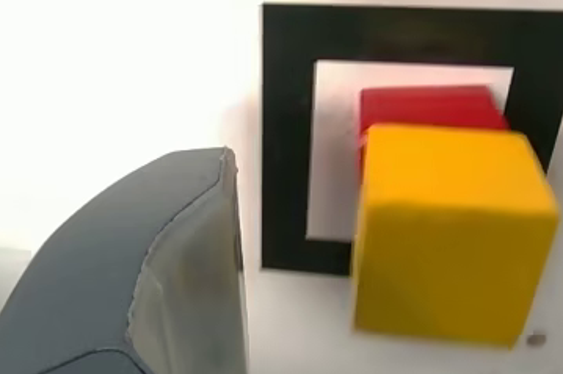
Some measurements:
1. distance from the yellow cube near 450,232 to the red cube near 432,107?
6.4 centimetres
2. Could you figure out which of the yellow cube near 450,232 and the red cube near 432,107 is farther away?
the red cube
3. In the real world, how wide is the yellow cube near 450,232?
4.2 centimetres
